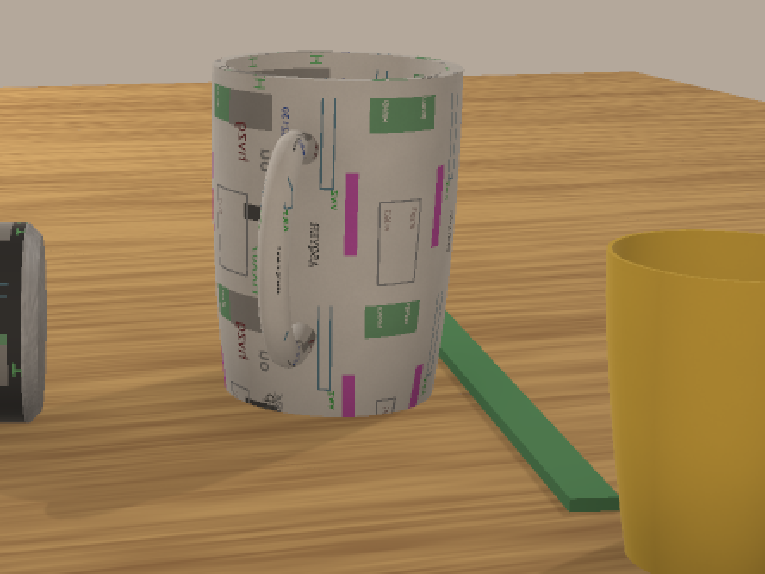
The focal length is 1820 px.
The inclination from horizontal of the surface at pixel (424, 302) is 86 degrees.
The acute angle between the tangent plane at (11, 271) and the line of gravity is 44 degrees.
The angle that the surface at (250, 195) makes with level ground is 88 degrees.
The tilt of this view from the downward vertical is 77 degrees.
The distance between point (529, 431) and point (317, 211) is 9.9 cm.
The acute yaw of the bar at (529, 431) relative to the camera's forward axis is 12 degrees.
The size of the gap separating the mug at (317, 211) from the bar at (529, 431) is 1.1 cm.
